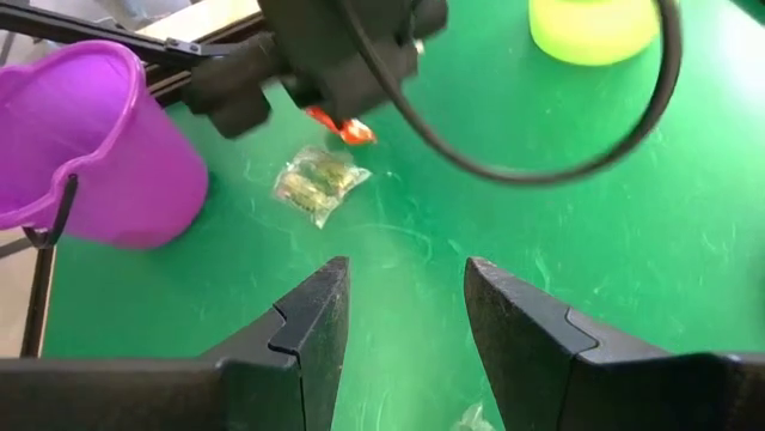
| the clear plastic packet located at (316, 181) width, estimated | 6.5 cm |
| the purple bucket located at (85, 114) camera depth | 35.4 cm |
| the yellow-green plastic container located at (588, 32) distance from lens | 31.0 cm |
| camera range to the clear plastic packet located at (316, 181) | 35.4 cm |
